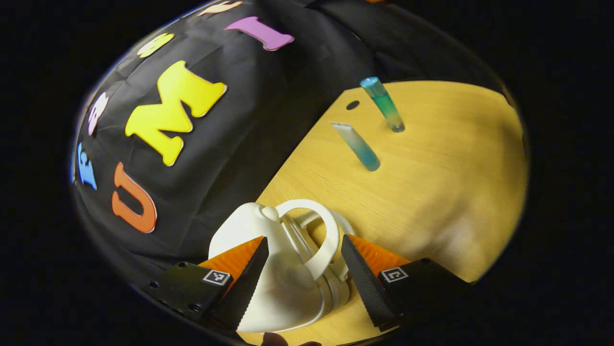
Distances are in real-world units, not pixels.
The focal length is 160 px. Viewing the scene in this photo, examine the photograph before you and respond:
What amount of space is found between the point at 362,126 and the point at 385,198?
0.256 meters

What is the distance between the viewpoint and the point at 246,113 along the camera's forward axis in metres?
0.415

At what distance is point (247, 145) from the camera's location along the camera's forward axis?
45.7 cm

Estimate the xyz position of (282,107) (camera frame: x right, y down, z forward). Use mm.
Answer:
(-83, -268, 483)

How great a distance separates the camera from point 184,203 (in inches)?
15.45

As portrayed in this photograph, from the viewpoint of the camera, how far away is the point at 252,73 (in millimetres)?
365

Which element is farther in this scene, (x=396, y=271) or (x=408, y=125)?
(x=408, y=125)

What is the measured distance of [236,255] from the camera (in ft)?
0.304

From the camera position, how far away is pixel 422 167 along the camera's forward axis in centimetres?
20.6

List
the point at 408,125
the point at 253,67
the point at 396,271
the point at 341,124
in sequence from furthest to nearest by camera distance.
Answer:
the point at 253,67 > the point at 408,125 > the point at 341,124 > the point at 396,271

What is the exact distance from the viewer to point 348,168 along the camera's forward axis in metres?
0.334

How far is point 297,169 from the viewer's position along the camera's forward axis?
47.9cm

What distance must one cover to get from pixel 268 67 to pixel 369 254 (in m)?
0.595

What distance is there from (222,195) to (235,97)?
1.204ft

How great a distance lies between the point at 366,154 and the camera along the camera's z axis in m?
0.243

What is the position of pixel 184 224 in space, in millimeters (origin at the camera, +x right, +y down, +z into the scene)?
(-468, 216, 414)

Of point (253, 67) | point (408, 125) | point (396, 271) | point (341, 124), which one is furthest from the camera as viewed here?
point (253, 67)

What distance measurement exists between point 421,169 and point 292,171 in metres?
0.371

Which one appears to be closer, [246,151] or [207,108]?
[207,108]

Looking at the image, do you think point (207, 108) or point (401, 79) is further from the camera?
point (401, 79)

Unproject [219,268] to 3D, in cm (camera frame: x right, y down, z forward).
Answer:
(-5.8, 7.1, 7.1)

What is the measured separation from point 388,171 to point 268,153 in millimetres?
389

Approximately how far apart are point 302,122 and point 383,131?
325mm
